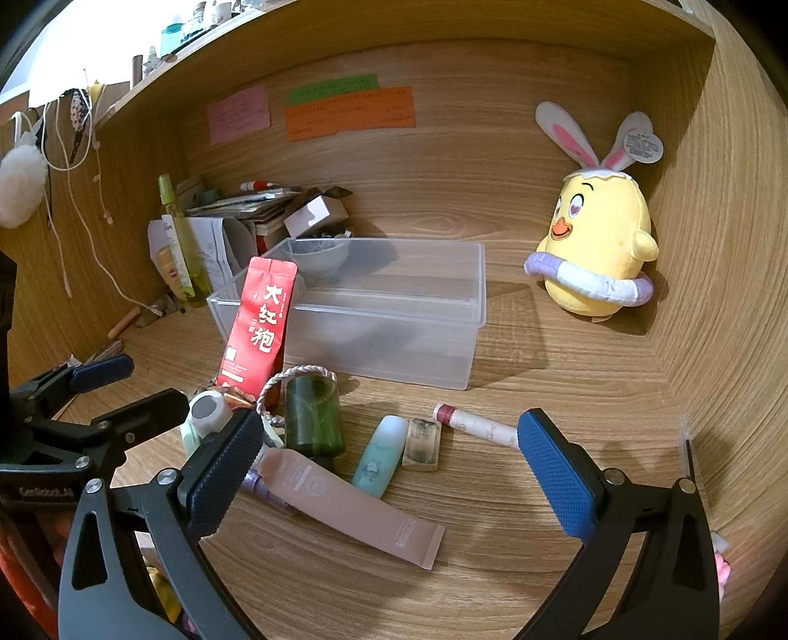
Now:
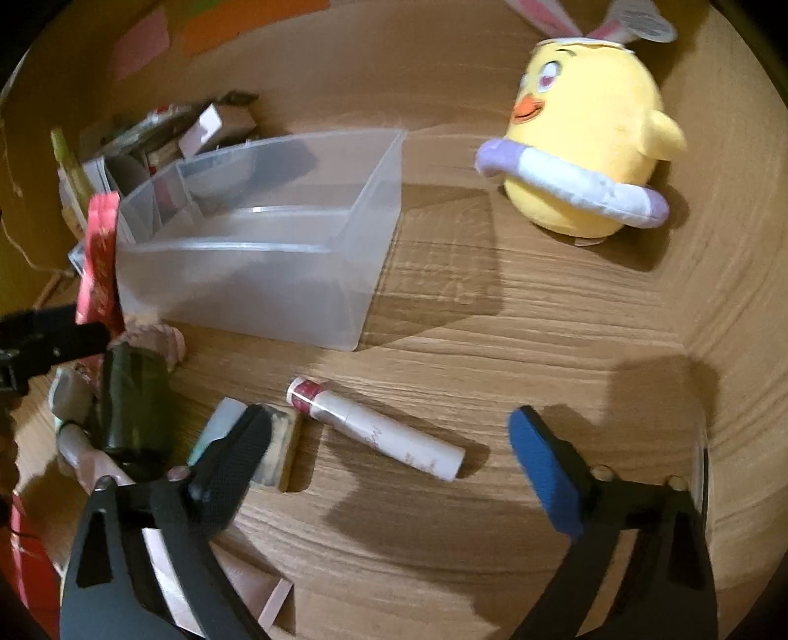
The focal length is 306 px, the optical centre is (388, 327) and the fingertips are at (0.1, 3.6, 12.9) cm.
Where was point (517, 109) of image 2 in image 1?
[553, 228]
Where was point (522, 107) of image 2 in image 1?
[557, 227]
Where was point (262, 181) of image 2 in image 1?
[352, 266]
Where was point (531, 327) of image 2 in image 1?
[566, 375]
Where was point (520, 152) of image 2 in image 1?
[558, 264]
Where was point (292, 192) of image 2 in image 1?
[381, 278]
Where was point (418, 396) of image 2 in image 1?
[508, 413]
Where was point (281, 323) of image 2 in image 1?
[414, 372]
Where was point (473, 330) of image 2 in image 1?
[533, 377]
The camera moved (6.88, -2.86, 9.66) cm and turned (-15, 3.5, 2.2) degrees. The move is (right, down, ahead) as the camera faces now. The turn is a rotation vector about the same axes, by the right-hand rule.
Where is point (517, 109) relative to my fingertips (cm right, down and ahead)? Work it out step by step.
Match in image 1: (553, 228)
Lens distortion: too large to triangulate
Estimated depth ≈ 17.8 cm
Right of the camera ≈ 10.1 cm
Down from the camera ≈ -17.1 cm
From the fingertips = (right, down, depth) − fingertips = (10.1, -17.1, 17.8) − (0.1, 3.6, 12.9) = (10.0, -20.7, 4.9) cm
Would closing now pinch that exact spot? no
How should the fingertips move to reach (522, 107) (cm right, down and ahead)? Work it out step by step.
Match in image 1: (557, 227)
Lens distortion: too large to triangulate
Estimated depth ≈ 16.8 cm
Right of the camera ≈ 10.1 cm
Down from the camera ≈ -16.6 cm
From the fingertips = (right, down, depth) − fingertips = (10.1, -16.6, 16.8) − (0.1, 3.6, 12.9) = (10.0, -20.2, 3.9) cm
Would closing now pinch that exact spot? no
